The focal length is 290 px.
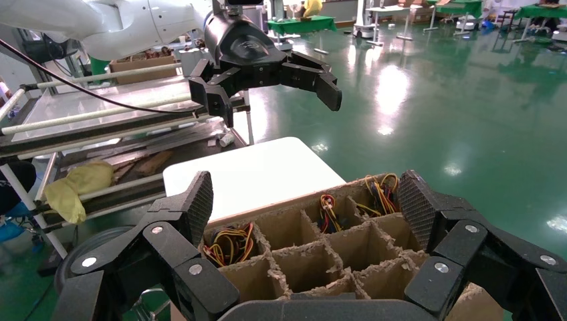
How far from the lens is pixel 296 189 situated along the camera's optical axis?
94.0 centimetres

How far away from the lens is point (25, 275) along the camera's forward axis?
1.655 meters

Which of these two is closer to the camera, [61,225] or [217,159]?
[217,159]

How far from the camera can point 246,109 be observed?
1.533 m

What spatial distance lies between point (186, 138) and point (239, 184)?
118.3cm

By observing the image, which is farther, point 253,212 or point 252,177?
point 252,177

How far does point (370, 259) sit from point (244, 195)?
496mm

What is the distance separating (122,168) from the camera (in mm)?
1695

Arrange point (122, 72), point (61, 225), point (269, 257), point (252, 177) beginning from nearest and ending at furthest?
point (269, 257) → point (252, 177) → point (61, 225) → point (122, 72)

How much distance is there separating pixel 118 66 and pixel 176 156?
32.59 inches

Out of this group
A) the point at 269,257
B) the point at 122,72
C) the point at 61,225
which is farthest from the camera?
the point at 122,72

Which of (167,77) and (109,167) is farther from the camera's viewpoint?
(167,77)

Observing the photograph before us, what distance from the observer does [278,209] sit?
53.2 cm

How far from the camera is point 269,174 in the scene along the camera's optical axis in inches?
39.88

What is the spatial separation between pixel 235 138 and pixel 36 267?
4.568 feet

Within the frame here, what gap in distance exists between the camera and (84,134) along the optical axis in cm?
131.3

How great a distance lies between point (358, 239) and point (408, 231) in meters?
0.105

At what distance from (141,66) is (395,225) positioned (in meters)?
2.112

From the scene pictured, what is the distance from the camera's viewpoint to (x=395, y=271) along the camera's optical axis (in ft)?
1.426

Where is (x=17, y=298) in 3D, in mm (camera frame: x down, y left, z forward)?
(715, 1420, 1533)

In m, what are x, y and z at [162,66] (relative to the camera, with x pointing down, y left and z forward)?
(-0.675, 0.859, 2.020)

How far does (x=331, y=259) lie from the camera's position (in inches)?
18.22

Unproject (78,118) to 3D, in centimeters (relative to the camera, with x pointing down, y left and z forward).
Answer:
(-19.8, 90.1, 125.8)
